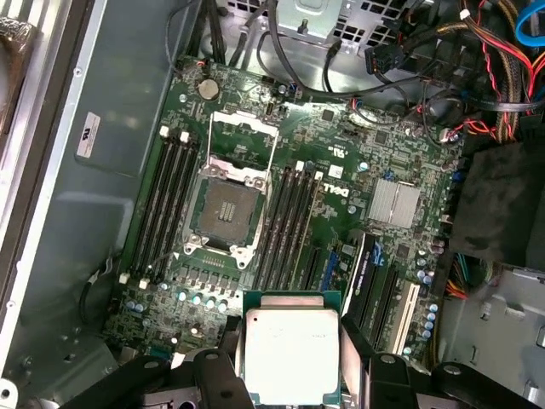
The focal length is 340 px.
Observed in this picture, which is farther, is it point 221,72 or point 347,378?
point 221,72

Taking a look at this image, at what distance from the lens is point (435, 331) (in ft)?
1.111

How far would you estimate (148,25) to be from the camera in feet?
0.879

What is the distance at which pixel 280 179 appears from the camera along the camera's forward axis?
34.1 centimetres

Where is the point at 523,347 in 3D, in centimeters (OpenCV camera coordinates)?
(18.2, 9.8, 24.1)

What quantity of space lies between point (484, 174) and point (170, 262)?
0.995 ft

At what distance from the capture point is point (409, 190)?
1.104 feet

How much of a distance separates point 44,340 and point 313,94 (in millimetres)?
307

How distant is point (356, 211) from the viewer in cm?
34.2

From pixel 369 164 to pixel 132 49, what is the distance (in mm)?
235

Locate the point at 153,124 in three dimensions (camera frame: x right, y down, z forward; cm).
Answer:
(-11.6, -8.5, 33.2)

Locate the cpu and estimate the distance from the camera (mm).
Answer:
(291, 356), 146 mm

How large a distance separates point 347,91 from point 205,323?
28.2 centimetres

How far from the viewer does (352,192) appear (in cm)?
34.2

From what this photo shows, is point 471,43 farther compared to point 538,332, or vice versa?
point 471,43

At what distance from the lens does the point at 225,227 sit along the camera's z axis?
33.6 cm

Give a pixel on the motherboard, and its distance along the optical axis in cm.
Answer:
(341, 170), 34.2 cm

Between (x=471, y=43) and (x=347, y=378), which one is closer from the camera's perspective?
(x=347, y=378)

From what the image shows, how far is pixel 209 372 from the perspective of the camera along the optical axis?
0.097 m
